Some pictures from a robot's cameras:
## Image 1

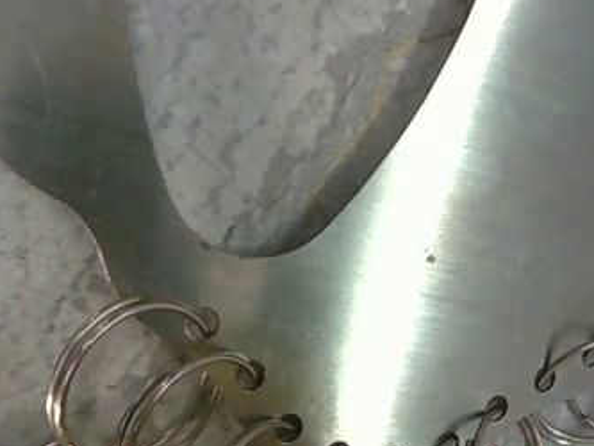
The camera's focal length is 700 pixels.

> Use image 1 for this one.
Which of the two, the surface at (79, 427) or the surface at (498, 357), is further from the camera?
the surface at (498, 357)
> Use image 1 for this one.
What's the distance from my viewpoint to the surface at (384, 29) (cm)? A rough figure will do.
10cm
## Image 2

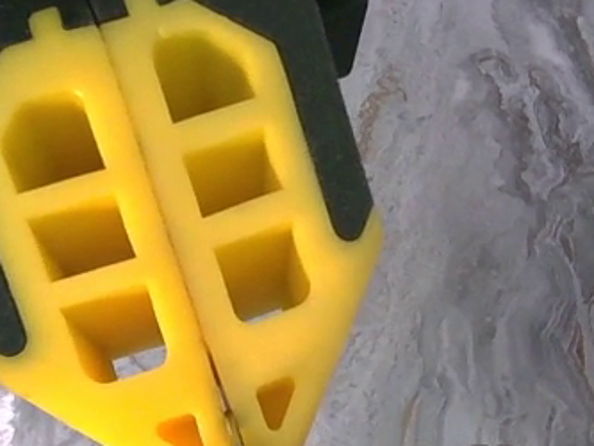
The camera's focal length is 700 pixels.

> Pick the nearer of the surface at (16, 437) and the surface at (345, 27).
the surface at (345, 27)
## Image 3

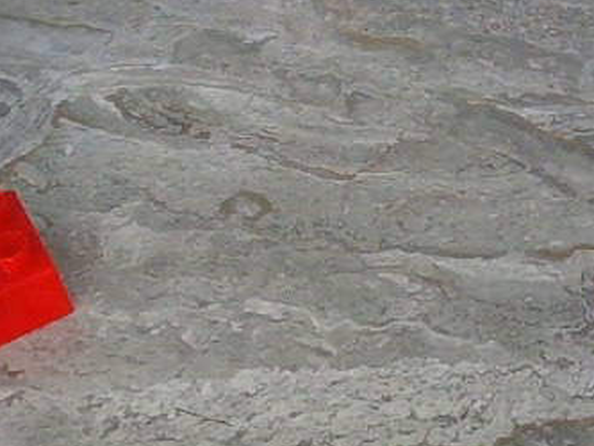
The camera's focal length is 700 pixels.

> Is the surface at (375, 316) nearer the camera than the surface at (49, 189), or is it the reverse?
the surface at (375, 316)
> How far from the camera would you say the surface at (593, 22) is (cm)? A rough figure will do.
26cm
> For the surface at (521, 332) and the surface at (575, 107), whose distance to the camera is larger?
the surface at (575, 107)
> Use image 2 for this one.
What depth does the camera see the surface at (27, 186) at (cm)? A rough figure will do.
8cm
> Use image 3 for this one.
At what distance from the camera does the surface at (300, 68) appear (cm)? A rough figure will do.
24cm
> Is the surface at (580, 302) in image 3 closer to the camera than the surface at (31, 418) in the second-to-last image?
yep
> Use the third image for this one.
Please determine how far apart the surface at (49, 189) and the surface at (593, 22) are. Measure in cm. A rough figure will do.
20cm
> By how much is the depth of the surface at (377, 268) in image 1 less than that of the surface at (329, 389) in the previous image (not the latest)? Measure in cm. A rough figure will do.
18cm
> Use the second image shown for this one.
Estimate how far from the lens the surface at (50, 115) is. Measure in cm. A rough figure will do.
8cm
